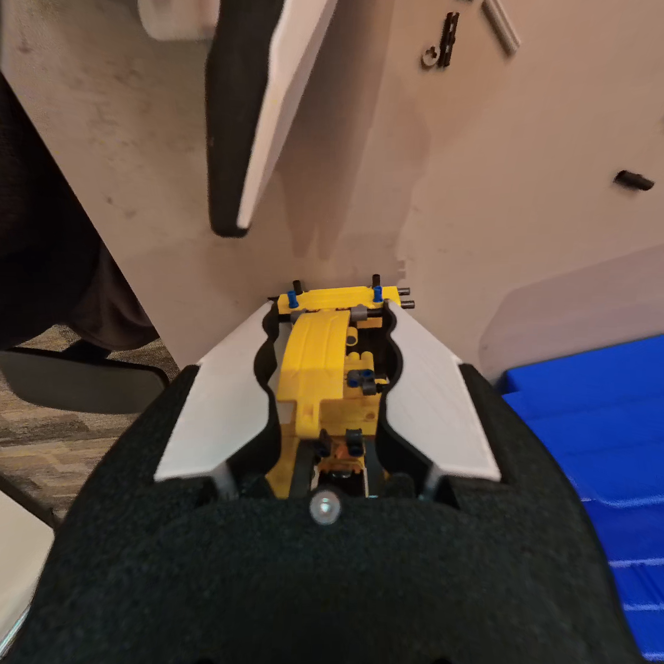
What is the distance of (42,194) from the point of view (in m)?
0.213

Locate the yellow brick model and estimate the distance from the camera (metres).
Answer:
[323,374], 0.109 metres

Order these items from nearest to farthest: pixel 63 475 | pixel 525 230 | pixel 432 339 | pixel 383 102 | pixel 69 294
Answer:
pixel 432 339 → pixel 383 102 → pixel 525 230 → pixel 69 294 → pixel 63 475

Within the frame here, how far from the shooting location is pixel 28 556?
1.859 meters

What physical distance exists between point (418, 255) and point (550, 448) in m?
0.124

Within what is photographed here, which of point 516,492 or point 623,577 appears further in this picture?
point 623,577

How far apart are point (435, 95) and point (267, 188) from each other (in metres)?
0.094

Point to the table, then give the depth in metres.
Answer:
[467,162], 0.143 metres

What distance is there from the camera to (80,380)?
37.2 cm

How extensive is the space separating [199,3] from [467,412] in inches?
4.56

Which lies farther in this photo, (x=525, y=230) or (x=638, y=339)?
(x=638, y=339)

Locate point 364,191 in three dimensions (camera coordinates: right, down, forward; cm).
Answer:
(1.8, -7.8, 15.4)

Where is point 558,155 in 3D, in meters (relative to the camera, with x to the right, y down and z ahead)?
(0.113, -0.088, 0.138)

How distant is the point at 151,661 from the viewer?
3.6 centimetres

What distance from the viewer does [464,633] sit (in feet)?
0.127

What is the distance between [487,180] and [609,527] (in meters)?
0.323

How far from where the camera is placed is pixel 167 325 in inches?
8.29

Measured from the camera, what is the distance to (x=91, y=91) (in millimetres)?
141

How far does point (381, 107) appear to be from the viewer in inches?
5.30
